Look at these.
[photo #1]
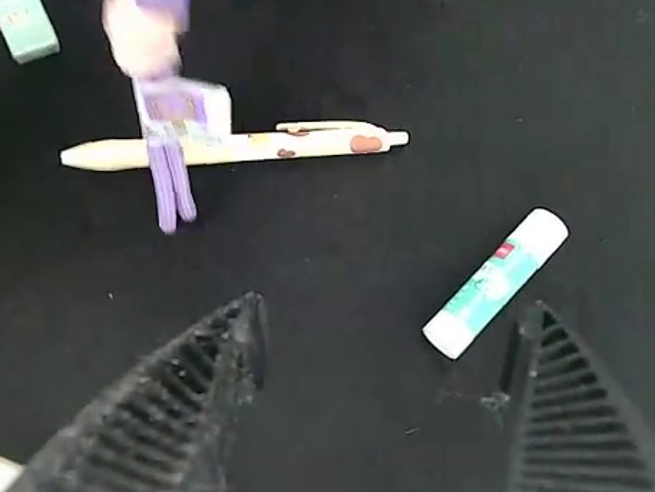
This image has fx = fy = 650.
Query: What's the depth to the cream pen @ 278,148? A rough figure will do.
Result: 28 cm.
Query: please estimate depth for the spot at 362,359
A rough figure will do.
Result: Somewhere near 30 cm.
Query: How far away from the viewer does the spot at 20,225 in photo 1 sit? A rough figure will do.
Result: Close to 25 cm.
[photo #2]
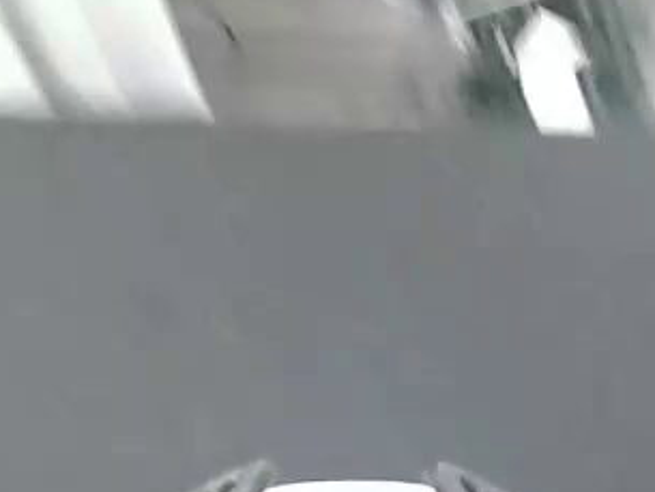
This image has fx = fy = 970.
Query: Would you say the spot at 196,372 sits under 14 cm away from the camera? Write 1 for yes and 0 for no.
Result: 0
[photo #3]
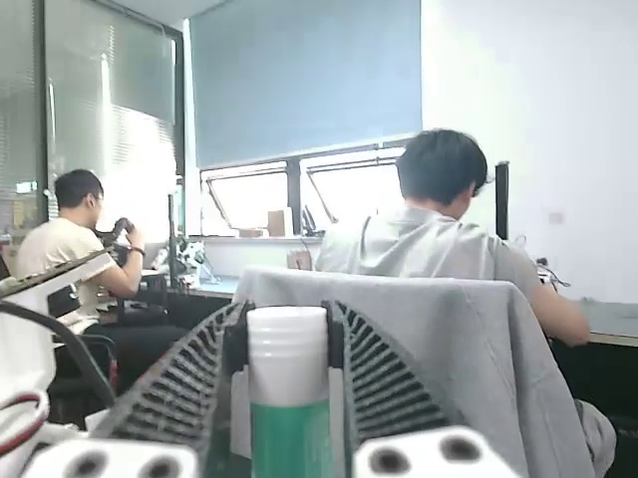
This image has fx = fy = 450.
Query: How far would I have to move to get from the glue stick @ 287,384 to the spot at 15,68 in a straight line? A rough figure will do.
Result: approx 323 cm
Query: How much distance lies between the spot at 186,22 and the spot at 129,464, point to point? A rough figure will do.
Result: About 370 cm.
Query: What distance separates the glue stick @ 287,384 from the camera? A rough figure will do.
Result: About 12 cm from the camera.
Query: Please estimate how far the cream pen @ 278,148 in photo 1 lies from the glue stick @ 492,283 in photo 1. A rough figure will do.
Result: That's roughly 12 cm.
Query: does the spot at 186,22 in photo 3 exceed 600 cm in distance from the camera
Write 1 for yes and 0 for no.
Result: 0
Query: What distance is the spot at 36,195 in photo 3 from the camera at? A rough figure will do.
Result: Roughly 270 cm from the viewpoint.
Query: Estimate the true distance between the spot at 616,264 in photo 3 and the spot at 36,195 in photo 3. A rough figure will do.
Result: The distance is about 296 cm.
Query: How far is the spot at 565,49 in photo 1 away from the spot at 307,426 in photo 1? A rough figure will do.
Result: Approximately 22 cm.
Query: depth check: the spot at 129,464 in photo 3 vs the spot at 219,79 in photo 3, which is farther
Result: The more distant is the spot at 219,79 in photo 3.
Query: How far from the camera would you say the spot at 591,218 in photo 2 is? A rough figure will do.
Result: I'd say 37 cm.
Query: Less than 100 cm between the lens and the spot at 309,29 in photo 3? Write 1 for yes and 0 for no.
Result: 0
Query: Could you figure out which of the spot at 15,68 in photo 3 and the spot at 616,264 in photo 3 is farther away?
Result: The more distant is the spot at 15,68 in photo 3.
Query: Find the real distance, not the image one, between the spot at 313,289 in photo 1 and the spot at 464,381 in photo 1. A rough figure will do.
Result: Around 9 cm, point to point.
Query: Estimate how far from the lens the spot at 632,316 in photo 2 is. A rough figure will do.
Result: I'd say 34 cm.
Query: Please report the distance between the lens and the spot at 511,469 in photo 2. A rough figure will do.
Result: 31 cm, roughly.
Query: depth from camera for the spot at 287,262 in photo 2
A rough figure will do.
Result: 36 cm, roughly.
